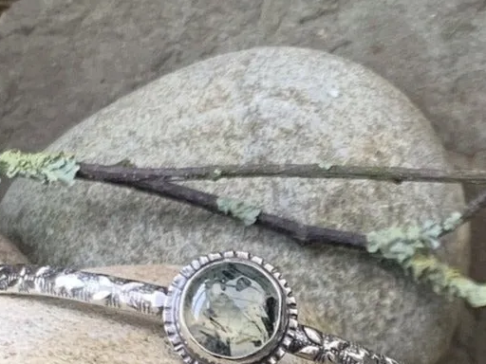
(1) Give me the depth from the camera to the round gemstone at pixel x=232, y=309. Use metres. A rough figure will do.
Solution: 0.16 m
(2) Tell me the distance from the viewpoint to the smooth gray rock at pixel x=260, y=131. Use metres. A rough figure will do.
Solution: 0.20 m
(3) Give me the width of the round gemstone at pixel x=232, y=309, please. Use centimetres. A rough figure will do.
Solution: 1 cm
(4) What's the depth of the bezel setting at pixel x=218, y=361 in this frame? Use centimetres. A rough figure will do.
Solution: 15 cm
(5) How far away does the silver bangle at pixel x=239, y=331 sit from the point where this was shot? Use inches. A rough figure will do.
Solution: 6 in
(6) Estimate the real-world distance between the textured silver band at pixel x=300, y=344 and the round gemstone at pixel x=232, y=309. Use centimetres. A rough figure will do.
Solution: 1 cm
